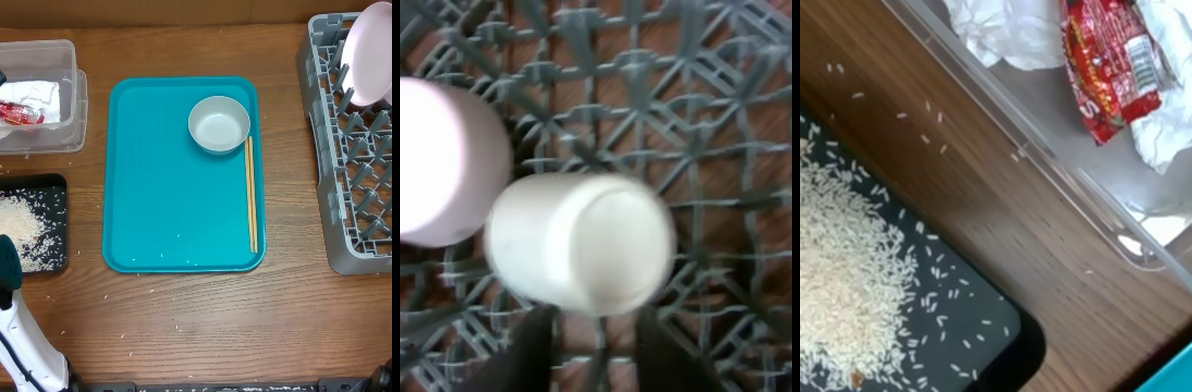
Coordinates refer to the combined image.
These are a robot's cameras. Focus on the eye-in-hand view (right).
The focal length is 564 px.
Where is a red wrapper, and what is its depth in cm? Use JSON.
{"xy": [1095, 38], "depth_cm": 31.1}
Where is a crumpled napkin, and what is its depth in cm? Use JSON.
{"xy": [1189, 23], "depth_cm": 31.6}
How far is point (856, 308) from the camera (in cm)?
35.5
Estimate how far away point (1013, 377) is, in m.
0.363
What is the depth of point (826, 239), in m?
0.347
